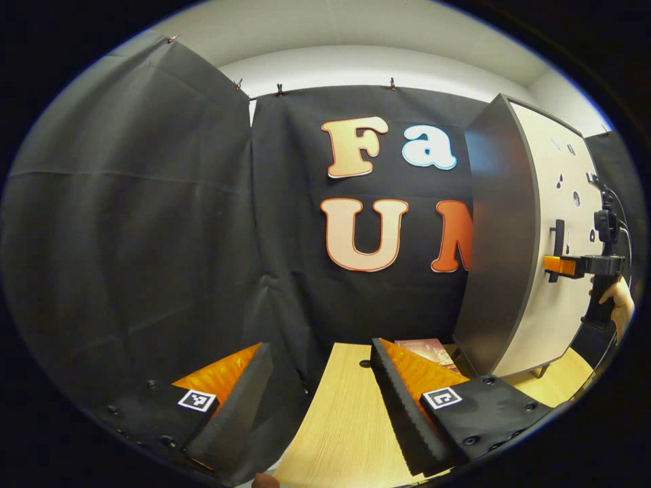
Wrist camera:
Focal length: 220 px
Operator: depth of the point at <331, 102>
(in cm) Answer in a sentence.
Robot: From the lens, the point at <331, 102> is about 81.1 cm away.
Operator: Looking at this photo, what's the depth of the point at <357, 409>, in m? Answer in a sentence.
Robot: The camera is separated from the point at <357, 409> by 0.452 m.
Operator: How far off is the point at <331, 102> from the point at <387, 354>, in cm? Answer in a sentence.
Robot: The distance from the point at <387, 354> to the point at <331, 102> is 108.4 cm.
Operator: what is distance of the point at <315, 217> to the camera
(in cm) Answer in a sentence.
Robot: The camera is separated from the point at <315, 217> by 87.6 cm.
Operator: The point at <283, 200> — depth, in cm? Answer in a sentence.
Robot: The z-distance from the camera to the point at <283, 200> is 86.9 cm.
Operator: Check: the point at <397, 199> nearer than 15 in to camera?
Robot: No
